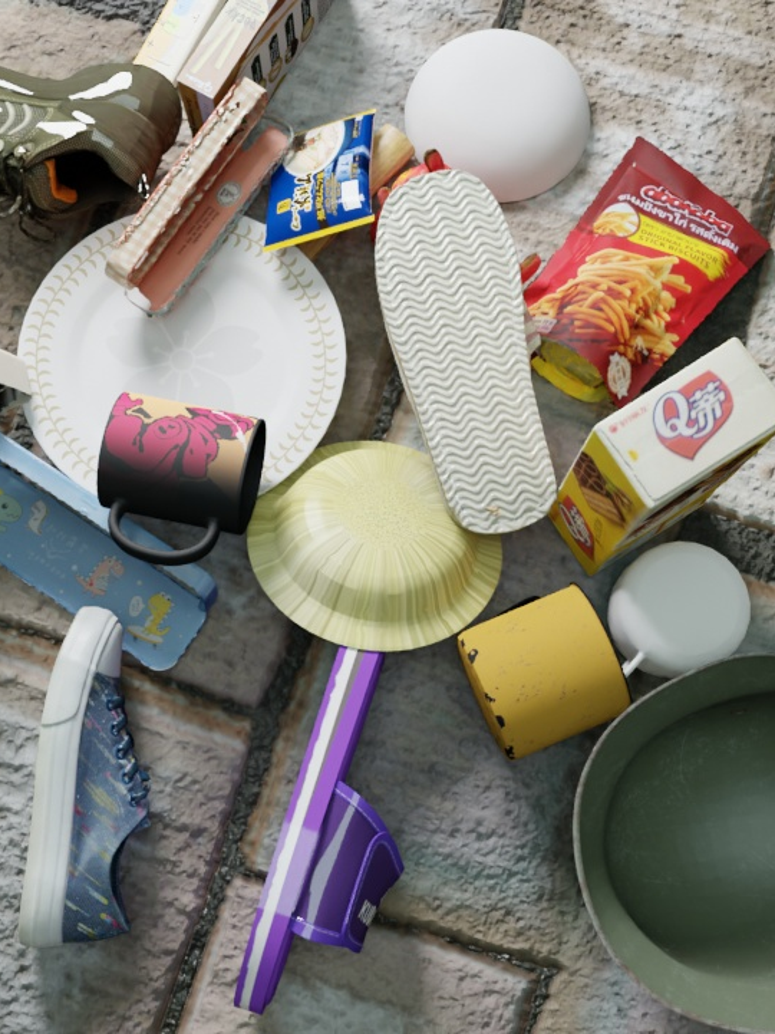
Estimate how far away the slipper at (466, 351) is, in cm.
94.3
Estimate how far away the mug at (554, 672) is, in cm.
92.9
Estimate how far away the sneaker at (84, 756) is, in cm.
91.4
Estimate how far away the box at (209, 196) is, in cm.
97.1
